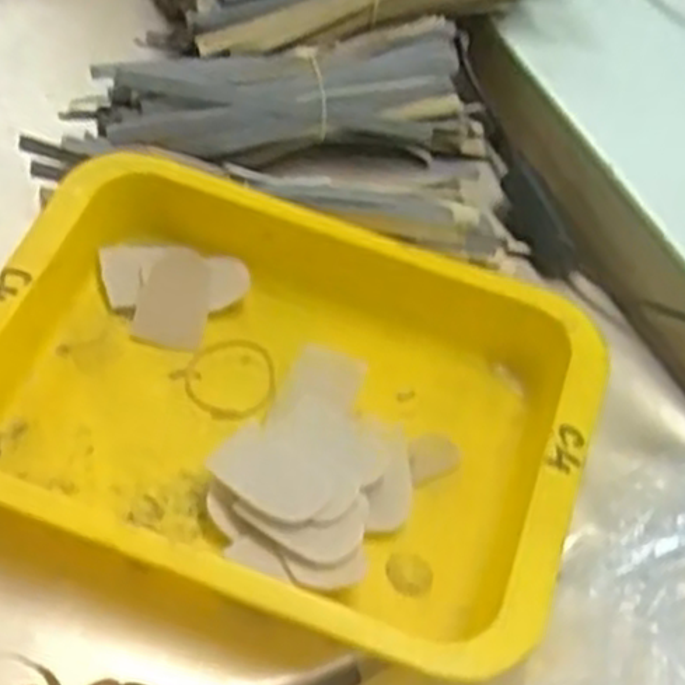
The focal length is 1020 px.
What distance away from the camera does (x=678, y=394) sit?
0.512 meters

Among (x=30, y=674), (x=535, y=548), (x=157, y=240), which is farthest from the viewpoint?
(x=157, y=240)

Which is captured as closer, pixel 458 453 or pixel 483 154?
pixel 458 453

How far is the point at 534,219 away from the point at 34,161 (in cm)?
24.8

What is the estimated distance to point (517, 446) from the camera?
0.465 m

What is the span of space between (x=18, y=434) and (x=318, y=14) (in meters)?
0.274

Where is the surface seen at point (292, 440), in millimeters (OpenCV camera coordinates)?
(-22, 42, 428)

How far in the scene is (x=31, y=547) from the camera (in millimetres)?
400

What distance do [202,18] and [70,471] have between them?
9.96 inches

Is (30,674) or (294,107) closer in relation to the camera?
(30,674)

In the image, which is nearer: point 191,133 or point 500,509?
point 500,509

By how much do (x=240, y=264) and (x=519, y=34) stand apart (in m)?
0.221

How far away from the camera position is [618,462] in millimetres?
473

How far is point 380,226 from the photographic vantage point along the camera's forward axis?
0.496 m

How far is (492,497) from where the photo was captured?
445 mm

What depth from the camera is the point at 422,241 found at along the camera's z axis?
0.494 metres

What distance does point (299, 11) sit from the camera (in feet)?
1.830

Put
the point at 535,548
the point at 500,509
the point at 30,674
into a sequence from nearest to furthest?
the point at 30,674
the point at 535,548
the point at 500,509

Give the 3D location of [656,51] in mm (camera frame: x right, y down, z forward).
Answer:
(162, -149, 589)

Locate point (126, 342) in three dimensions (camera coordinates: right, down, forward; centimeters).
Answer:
(-10.1, 0.0, 47.3)

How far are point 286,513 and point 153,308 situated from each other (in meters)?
0.133

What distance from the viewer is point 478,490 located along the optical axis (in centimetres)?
44.7

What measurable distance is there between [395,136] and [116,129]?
14.4 cm
